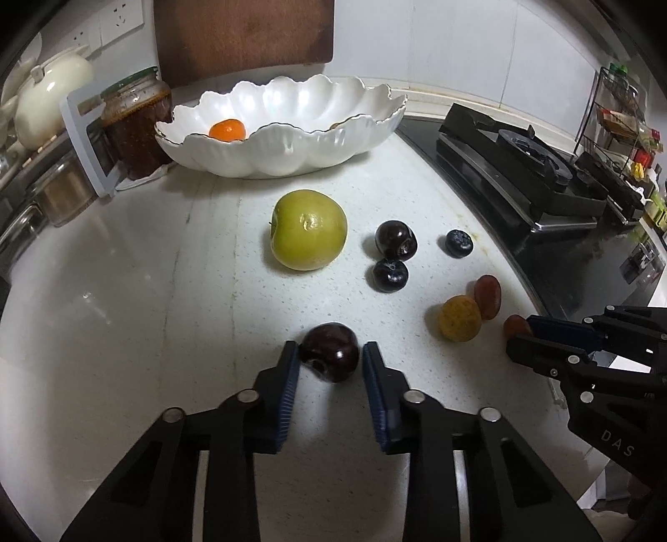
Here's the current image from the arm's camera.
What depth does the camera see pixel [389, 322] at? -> 5.6 in.
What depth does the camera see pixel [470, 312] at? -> 4.9 in.
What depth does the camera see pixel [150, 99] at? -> 7.3 in.
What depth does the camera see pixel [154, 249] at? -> 7.0 in.
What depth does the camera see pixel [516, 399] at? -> 4.3 in.
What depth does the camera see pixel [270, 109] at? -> 12.7 in.
